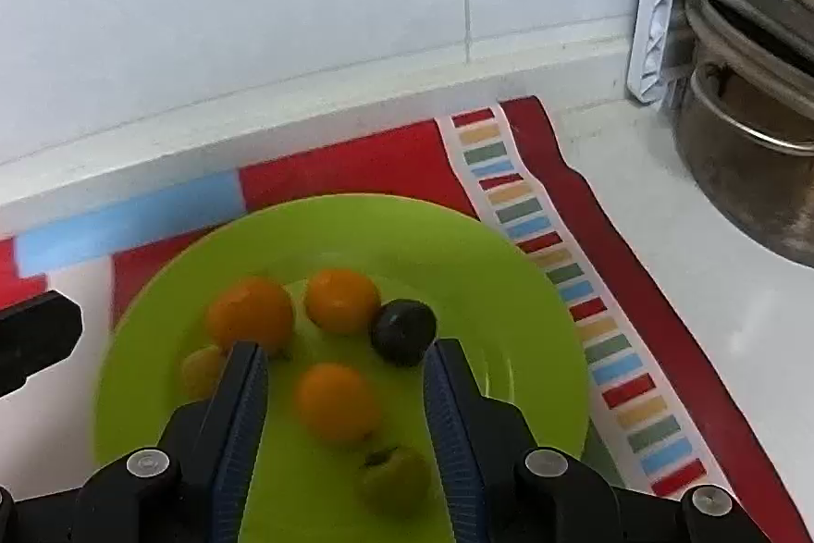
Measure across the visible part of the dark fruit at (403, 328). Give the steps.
Physical size ~ 2.9 cm
Edge pixels: (385, 360), (419, 302)
Size in the image = sqrt((419 - 385)**2 + (360 - 302)**2) = 67 px
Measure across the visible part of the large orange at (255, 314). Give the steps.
Physical size ~ 4.0 cm
Edge pixels: (206, 312), (293, 317)
Size in the image = sqrt((293 - 206)**2 + (317 - 312)**2) = 87 px
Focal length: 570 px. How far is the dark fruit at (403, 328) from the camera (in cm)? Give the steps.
Distance from the camera = focal length * physical size / size in the image = 570 * 2.9 / 67 = 24.7 cm
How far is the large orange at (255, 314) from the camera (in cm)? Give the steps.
Distance from the camera = focal length * physical size / size in the image = 570 * 4.0 / 87 = 26.2 cm
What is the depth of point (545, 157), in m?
0.337
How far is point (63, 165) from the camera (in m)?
0.323
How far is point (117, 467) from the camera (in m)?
0.073
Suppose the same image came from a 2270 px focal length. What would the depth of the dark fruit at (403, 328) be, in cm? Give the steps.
Distance from the camera = focal length * physical size / size in the image = 2270 * 2.9 / 67 = 98.3 cm
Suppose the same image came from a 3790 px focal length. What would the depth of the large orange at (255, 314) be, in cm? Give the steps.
Distance from the camera = focal length * physical size / size in the image = 3790 * 4.0 / 87 = 174.3 cm
